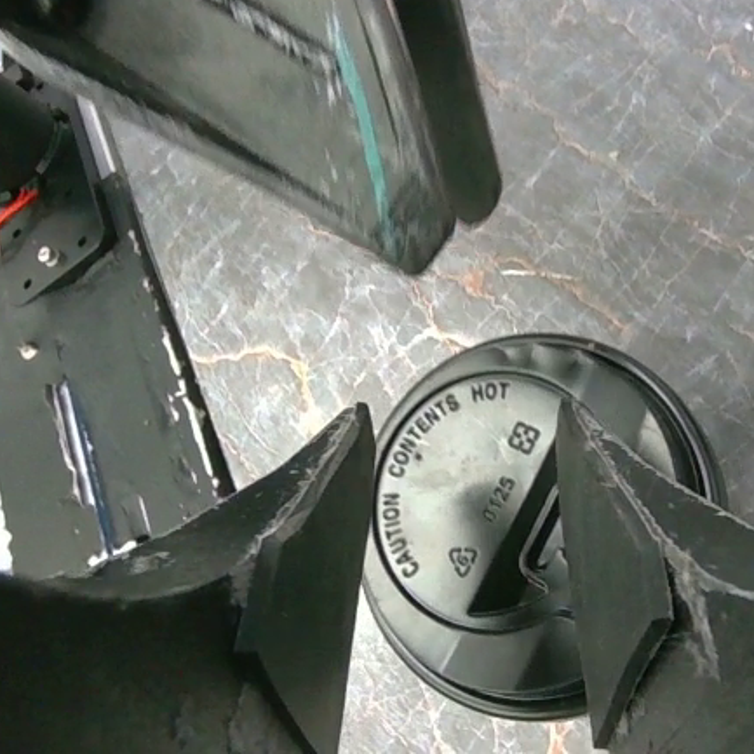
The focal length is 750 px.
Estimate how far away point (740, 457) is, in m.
0.252
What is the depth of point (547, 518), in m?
0.168
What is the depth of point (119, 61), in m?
0.128
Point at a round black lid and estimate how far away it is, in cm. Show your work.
Pixel: (467, 558)
Edges: (413, 669), (627, 357)
Span in pixels = sqrt((627 - 413)^2 + (669 - 357)^2) = 378 px
Real span: about 8.6 cm
Depth = focal length * real span / span in pixels = 750 * 8.6 / 378 = 17.1 cm
